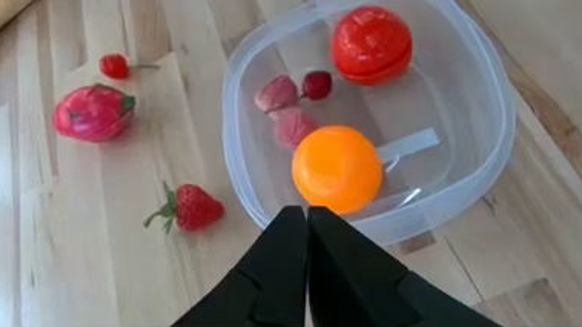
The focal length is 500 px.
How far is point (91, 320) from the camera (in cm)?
35.2
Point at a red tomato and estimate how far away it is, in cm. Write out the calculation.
Pixel: (372, 34)
Edges: (371, 6), (371, 85)
Size in pixels = 85 - 6 = 79 px
Physical size ≈ 5.0 cm
Depth = focal length × physical size / size in pixels = 500 × 5.0 / 79 = 31.6 cm
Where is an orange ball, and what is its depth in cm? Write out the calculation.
Pixel: (337, 171)
Edges: (292, 169), (381, 169)
Size in pixels = 381 - 292 = 89 px
Physical size ≈ 5.2 cm
Depth = focal length × physical size / size in pixels = 500 × 5.2 / 89 = 29.2 cm
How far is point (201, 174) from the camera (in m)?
0.371
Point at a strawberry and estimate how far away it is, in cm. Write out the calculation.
Pixel: (194, 209)
Edges: (183, 228), (185, 184)
Size in pixels = √((185 - 183)² + (228 - 184)²) = 44 px
Physical size ≈ 3.1 cm
Depth = focal length × physical size / size in pixels = 500 × 3.1 / 44 = 35.2 cm
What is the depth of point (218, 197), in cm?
35.7
